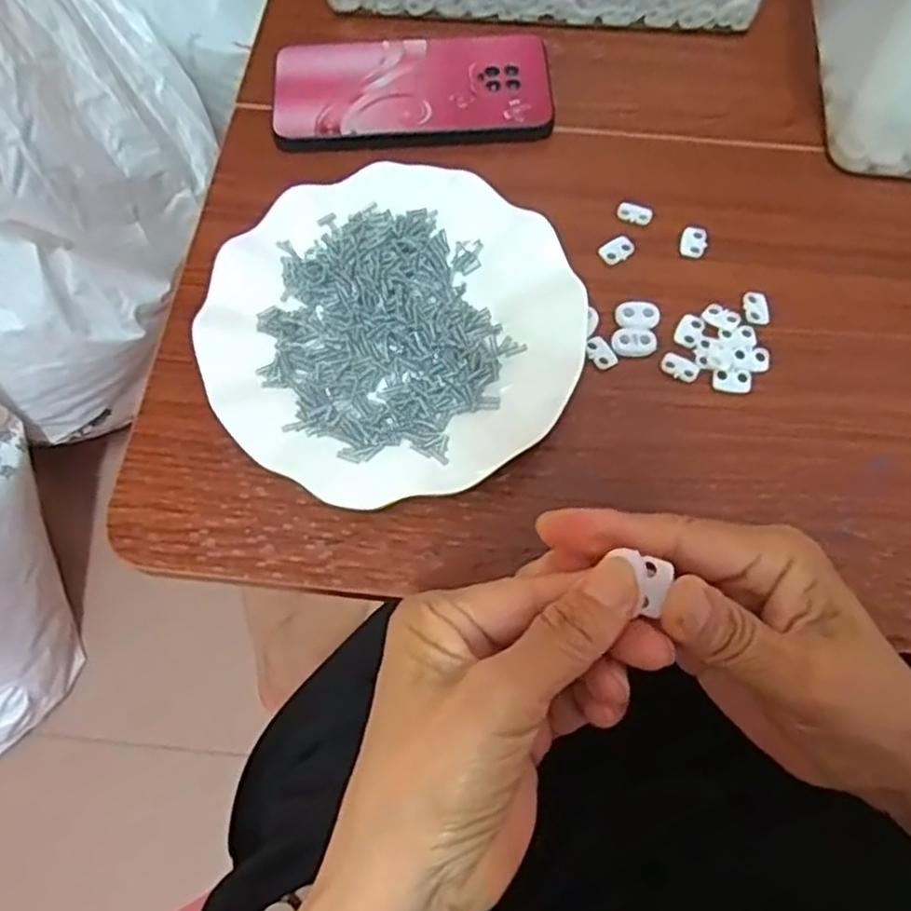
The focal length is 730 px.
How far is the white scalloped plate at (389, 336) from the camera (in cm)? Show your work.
Opposite edges: (192, 336), (587, 336)
Physical span across the line of sight ≈ 19.9 cm
Apparent span = 587 − 192 = 395 px
Distance from the camera = focal length × physical span / apparent span = 730 × 19.9 / 395 = 36.8 cm
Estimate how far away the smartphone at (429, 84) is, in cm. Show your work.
Opposite edges: (273, 99), (550, 84)
Physical span across the line of sight ≈ 16.7 cm
Apparent span = √((550 − 273)² + (99 − 84)²) = 277 px
Distance from the camera = focal length × physical span / apparent span = 730 × 16.7 / 277 = 44.0 cm
